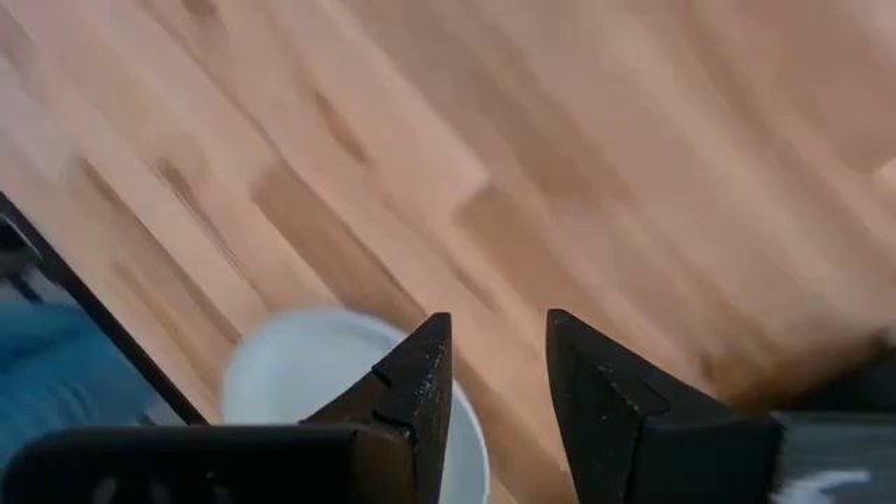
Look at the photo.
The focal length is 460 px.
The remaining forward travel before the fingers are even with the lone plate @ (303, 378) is 17.6 cm.
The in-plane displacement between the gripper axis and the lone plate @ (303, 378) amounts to 12.0 cm left and 14.1 cm down.
